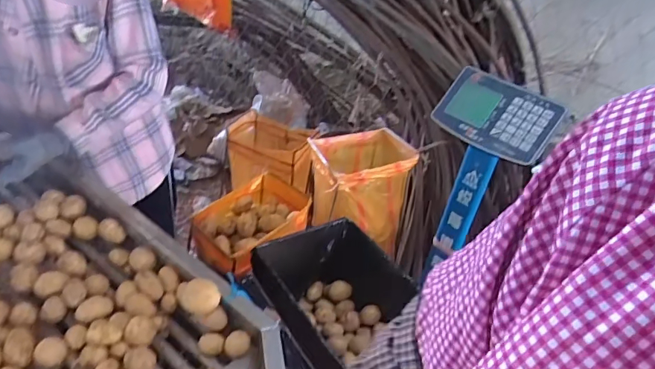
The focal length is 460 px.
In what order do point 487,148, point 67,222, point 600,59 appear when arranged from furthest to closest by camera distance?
point 600,59, point 487,148, point 67,222

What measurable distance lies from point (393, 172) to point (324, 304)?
428 mm

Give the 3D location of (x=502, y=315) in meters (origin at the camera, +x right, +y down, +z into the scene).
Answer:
(0.097, 0.073, 0.258)

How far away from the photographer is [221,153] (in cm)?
230.6

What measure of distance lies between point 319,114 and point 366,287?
1.498 meters

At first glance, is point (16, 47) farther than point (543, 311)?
Yes

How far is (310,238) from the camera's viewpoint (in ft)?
3.339

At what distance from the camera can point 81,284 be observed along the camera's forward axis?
0.682m

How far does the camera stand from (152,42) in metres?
0.874

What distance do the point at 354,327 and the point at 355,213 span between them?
0.363 m

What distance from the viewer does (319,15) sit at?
2267 millimetres

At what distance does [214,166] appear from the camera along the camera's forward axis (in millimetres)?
2285

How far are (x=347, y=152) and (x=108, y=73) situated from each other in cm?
76.4

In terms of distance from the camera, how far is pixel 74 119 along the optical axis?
0.834 metres

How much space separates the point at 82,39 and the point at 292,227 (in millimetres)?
604

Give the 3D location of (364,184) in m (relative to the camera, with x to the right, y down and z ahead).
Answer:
(0.100, -0.001, 1.258)

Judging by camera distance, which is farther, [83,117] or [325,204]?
[325,204]

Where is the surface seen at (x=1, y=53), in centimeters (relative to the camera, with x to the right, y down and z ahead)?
(-57.6, -23.2, 82.1)

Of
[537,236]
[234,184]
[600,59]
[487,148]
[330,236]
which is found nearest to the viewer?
[537,236]

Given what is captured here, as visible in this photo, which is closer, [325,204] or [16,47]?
[16,47]

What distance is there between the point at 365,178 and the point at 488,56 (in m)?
0.662

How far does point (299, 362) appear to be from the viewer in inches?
32.80

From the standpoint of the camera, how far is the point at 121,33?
857mm
